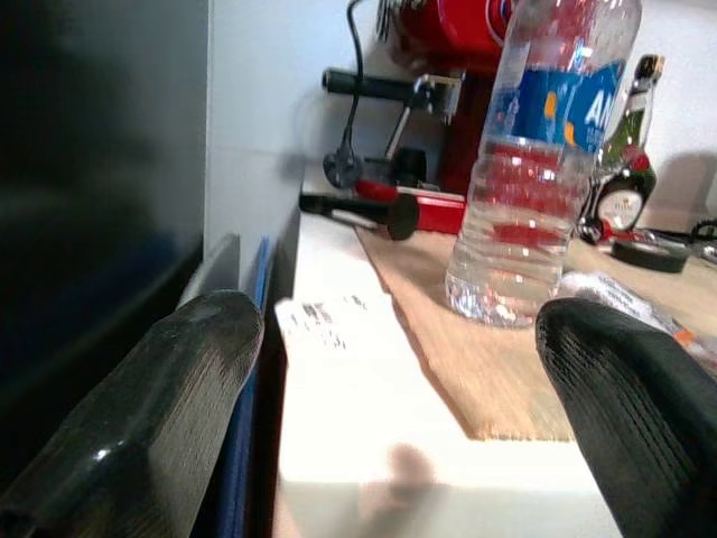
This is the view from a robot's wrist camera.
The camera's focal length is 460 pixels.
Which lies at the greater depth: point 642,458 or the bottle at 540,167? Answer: It would be the bottle at 540,167.
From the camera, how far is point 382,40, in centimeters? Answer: The depth is 53.3 cm.
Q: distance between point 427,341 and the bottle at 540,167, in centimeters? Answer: Looks like 10.5 cm.
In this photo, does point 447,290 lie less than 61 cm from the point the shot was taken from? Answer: Yes
